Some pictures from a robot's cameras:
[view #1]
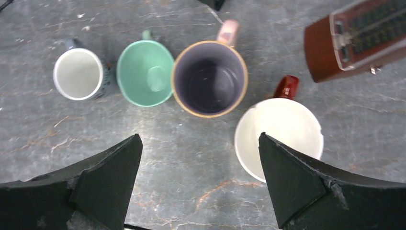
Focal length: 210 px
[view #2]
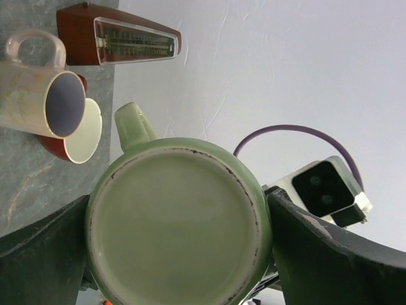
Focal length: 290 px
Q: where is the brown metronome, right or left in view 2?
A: Left
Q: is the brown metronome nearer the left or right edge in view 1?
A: Right
